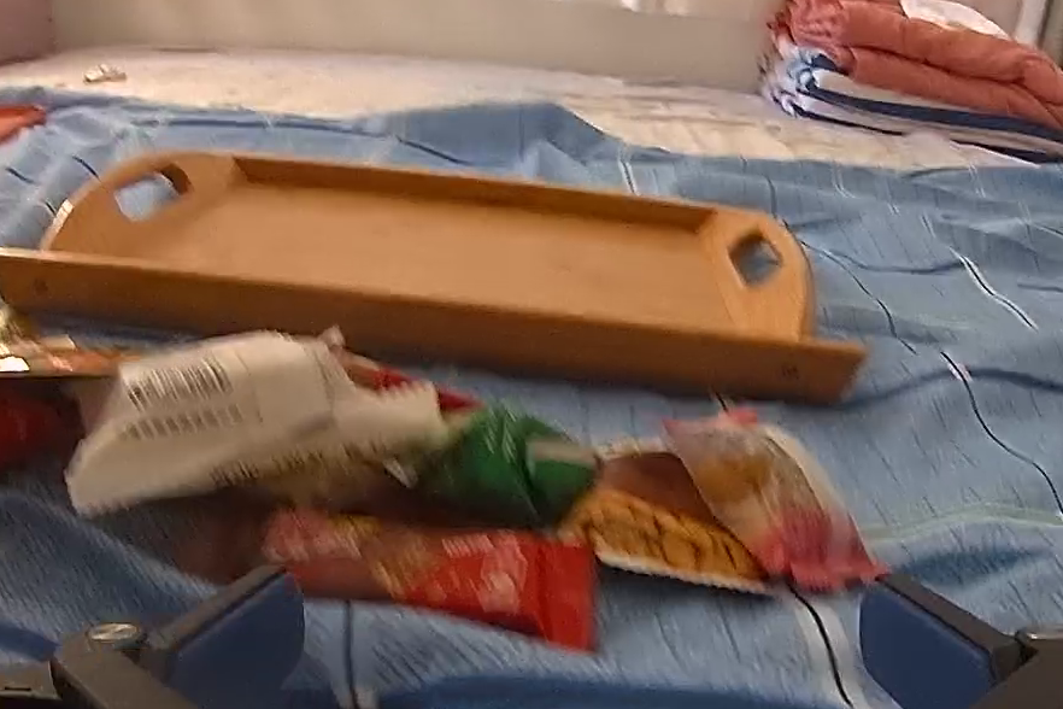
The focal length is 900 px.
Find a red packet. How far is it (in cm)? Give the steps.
Position in the image: (471, 574)
Opposite edges: (266, 528), (595, 599)
Size in the image = √((595 - 266)² + (599 - 528)²) = 337 px
Physical size ≈ 7.9 cm
Distance = focal length × physical size / size in the image = 900 × 7.9 / 337 = 21.1 cm
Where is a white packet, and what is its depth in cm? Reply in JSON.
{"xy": [230, 411], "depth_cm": 20.2}
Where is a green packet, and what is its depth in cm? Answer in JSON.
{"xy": [507, 466], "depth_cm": 22.7}
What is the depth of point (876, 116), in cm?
137.9
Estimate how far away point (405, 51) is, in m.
1.706
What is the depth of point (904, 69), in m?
1.352
